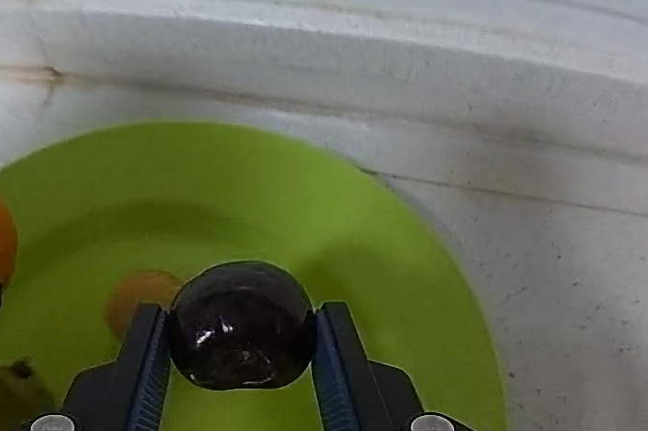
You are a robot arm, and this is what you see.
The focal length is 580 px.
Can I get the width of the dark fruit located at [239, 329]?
Roughly 0.030 m.
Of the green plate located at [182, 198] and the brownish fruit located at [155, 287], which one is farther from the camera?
The green plate.
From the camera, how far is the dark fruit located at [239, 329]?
Roughly 0.113 m.
